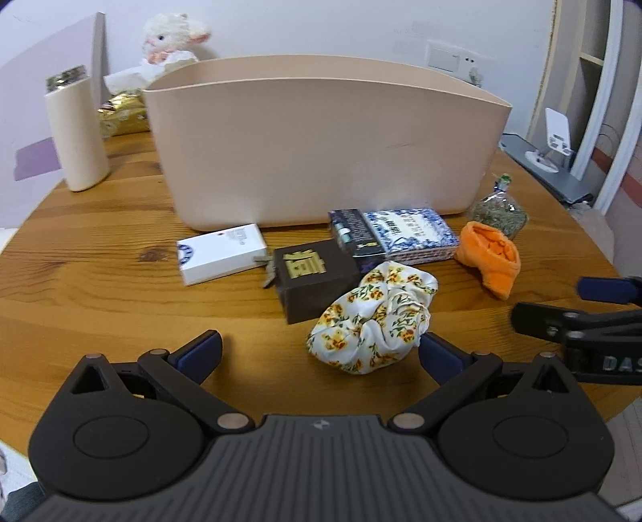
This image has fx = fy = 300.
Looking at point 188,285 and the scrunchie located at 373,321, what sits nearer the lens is the scrunchie located at 373,321.
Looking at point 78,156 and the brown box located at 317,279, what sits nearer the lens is the brown box located at 317,279.
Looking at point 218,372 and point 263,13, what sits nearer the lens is point 218,372.
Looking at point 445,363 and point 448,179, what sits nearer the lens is point 445,363.
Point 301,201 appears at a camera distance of 20.9 cm.
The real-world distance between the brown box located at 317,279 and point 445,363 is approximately 7.8 cm.
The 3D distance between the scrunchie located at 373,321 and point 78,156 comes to 36.3 cm.
